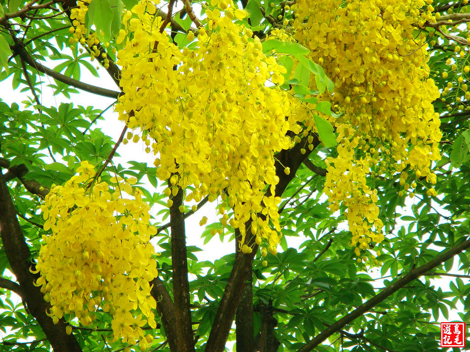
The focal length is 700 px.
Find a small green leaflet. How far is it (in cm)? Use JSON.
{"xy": [284, 47], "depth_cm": 131.1}
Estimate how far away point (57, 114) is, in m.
1.949
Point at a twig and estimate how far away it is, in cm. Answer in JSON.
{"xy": [109, 156], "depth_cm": 127.5}
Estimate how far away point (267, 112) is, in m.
1.228
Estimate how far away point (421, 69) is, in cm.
143.4
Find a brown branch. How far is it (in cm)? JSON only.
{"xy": [59, 75], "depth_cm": 186.7}
